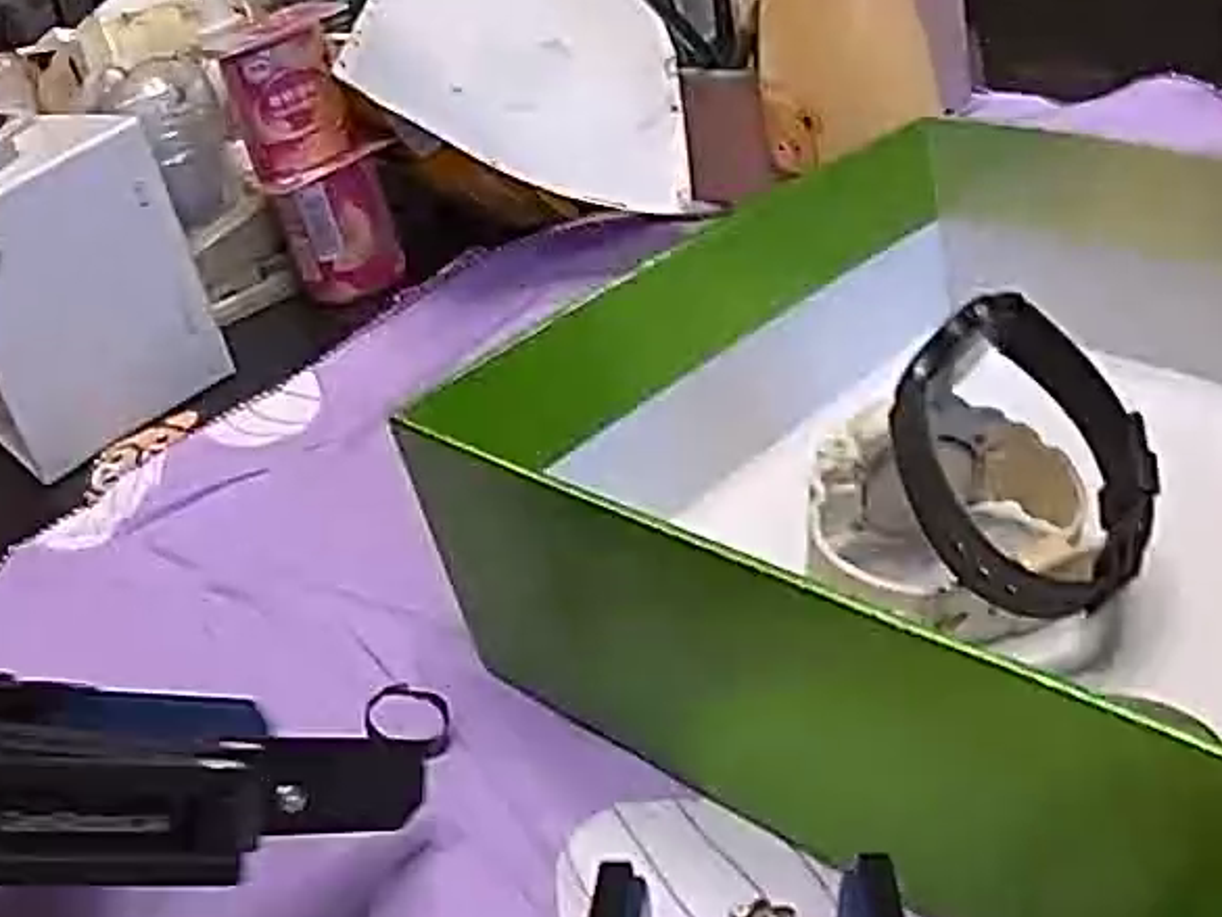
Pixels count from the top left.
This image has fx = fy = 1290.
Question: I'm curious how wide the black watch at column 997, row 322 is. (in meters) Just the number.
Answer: 0.068

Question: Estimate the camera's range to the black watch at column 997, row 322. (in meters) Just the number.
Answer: 0.273

